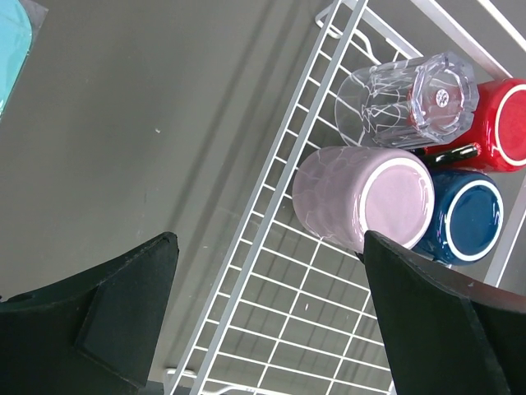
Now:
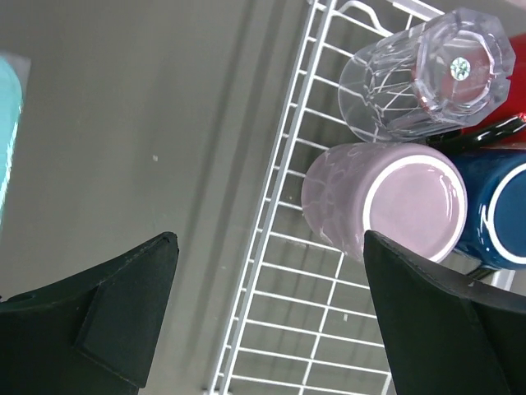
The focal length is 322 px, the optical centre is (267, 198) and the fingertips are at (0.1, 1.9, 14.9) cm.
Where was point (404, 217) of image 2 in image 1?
[389, 208]
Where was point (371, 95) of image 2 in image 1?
[367, 108]
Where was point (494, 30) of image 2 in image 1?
[468, 74]
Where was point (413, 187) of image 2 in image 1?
[398, 184]
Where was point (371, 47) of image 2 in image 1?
[365, 70]
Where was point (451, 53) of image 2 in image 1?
[438, 84]
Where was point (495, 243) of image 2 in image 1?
[449, 242]
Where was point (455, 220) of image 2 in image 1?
[424, 217]
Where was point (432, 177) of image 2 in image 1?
[413, 178]
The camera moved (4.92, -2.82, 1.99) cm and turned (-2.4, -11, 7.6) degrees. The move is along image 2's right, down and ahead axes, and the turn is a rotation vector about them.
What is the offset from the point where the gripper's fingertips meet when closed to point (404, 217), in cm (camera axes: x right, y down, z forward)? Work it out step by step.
In image 1: (389, 208)
Lens distortion: small
With the camera's turn undone = (389, 208) rotated by (2.4, 11, -7.6) degrees = (466, 173)
Disparity in x = 466 - 404 = 62 px
Pixels from centre = 466 - 267 = 199 px
Depth = (focal length * move right - pixels from centre * move ahead) / disparity = (322 * 4.92 - 199 * 1.99) / 62 = (1584.24 - 396.01) / 62 = 1188.23 / 62 = 19.2 cm
Right of the camera = (x - centre x) * depth / focal length = (404 - 267) * 19.2 / 322 = 8.2 cm
Down from the camera = (y - centre y) * depth / focal length = (217 - 198) * 19.2 / 322 = 1.1 cm
From the fingertips = (right, down, depth) - fingertips = (8.2, 1.1, 19.2) - (0.1, 1.9, 14.9) = (8.1, -0.8, 4.3) cm
Between the fingers? no
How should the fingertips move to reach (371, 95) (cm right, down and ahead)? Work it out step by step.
In image 1: (367, 108)
Lens distortion: small
With the camera's turn undone = (367, 108) rotated by (2.4, 11, -7.6) degrees = (426, 67)
Disparity in x = 426 - 371 = 55 px
Pixels from centre = 426 - 267 = 159 px
Depth = (focal length * move right - pixels from centre * move ahead) / disparity = (322 * 4.92 - 159 * 1.99) / 55 = (1584.24 - 316.41) / 55 = 1267.83 / 55 = 23.1 cm
Right of the camera = (x - centre x) * depth / focal length = (371 - 267) * 23.1 / 322 = 7.5 cm
Down from the camera = (y - centre y) * depth / focal length = (95 - 198) * 23.1 / 322 = -7.4 cm
From the fingertips = (right, down, depth) - fingertips = (7.5, -7.4, 23.1) - (0.1, 1.9, 14.9) = (7.4, -9.3, 8.2) cm
Between the fingers? no
